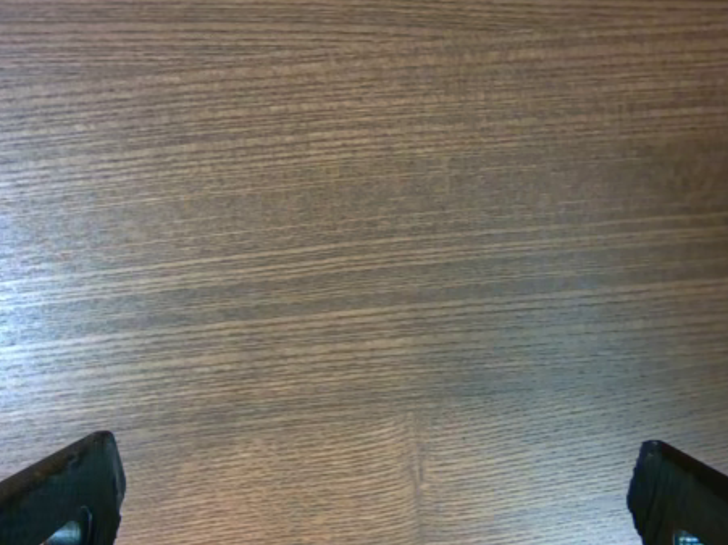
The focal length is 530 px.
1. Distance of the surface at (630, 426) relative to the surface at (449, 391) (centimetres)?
8.2
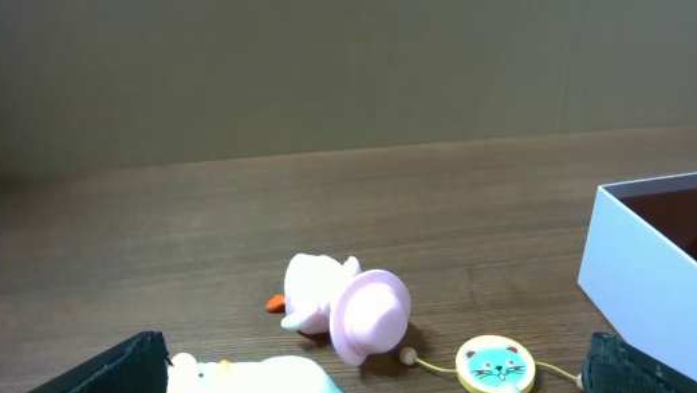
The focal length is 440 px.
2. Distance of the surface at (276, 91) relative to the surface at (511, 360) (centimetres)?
44.7
